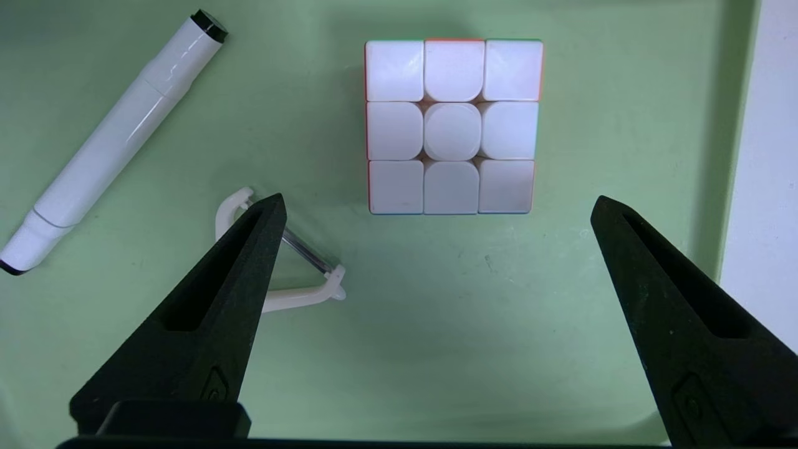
Estimate how far from the lens the cube is.
A) 134 mm
B) 336 mm
C) 212 mm
D) 532 mm
A
Give me the width of the cube, please. Roughly is fine.
19 mm
